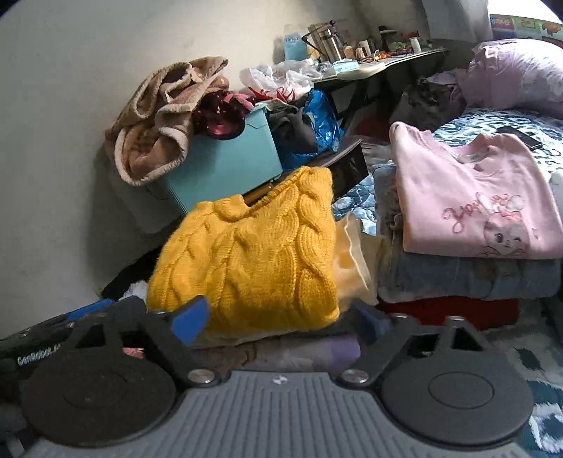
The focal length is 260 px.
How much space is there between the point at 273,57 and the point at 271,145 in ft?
2.431

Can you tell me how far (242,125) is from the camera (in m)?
0.745

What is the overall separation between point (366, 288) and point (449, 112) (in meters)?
1.312

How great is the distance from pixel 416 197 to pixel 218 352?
0.832ft

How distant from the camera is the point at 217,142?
0.826m

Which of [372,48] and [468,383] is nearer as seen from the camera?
[468,383]

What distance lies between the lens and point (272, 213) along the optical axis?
0.242m

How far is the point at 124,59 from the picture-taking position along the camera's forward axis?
2.887ft

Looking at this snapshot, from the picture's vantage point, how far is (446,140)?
0.622m

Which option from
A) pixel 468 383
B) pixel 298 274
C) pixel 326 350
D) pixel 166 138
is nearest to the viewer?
pixel 468 383

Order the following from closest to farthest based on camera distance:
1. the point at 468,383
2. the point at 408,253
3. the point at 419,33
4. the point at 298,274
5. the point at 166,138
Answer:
the point at 468,383 → the point at 298,274 → the point at 408,253 → the point at 166,138 → the point at 419,33

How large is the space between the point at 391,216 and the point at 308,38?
57.38 inches

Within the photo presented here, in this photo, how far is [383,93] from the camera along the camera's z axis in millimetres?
1638

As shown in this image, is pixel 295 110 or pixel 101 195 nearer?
pixel 295 110

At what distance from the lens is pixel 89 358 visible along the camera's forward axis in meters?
0.052

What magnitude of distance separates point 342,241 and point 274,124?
82.1cm

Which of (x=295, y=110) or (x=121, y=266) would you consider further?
(x=121, y=266)

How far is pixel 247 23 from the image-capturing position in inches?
42.82

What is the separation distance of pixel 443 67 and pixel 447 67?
32mm

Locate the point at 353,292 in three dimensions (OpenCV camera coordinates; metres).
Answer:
(0.063, 0.046, 0.212)

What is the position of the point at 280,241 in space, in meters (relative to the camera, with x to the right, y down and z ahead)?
(0.002, 0.003, 0.204)

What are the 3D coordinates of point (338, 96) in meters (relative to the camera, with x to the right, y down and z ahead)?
(0.355, -0.831, 1.357)

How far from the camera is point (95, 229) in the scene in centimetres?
110.3
